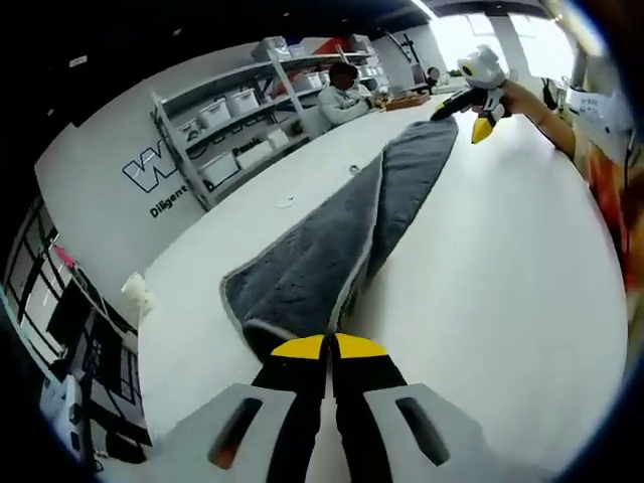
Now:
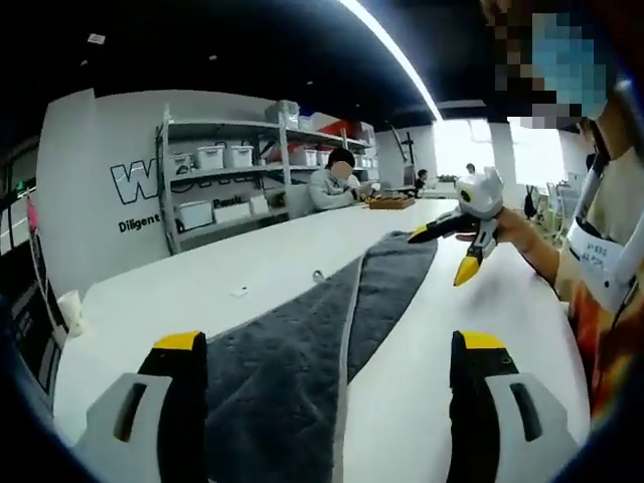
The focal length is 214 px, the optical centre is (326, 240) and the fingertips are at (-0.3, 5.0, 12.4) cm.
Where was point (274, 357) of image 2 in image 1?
[327, 231]
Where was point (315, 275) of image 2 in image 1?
[351, 169]
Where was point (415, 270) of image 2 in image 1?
[440, 147]
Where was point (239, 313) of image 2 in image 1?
[292, 217]
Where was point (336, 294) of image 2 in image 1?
[375, 176]
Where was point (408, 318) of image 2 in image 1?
[442, 182]
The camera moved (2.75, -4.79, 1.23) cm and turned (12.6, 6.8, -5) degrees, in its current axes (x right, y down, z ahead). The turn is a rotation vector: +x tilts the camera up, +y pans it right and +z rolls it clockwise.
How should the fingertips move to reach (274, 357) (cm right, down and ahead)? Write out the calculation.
Match in image 1: (327, 231)
Lens distortion: too large to triangulate
Depth ≈ 20.9 cm
Right of the camera ≈ -5.8 cm
Down from the camera ≈ 13.1 cm
From the fingertips = (right, down, depth) − fingertips = (-5.8, 13.1, 20.9) − (-0.3, 5.0, 12.4) = (-5.5, 8.1, 8.5) cm
Is that point where the fingertips would close? no
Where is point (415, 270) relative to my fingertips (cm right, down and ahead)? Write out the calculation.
Match in image 1: (440, 147)
Lens distortion: too large to triangulate
Depth ≈ 28.5 cm
Right of the camera ≈ 12.7 cm
Down from the camera ≈ 4.2 cm
From the fingertips = (right, down, depth) − fingertips = (12.7, 4.2, 28.5) − (-0.3, 5.0, 12.4) = (13.0, -0.8, 16.1) cm
Is that point where the fingertips would close? no
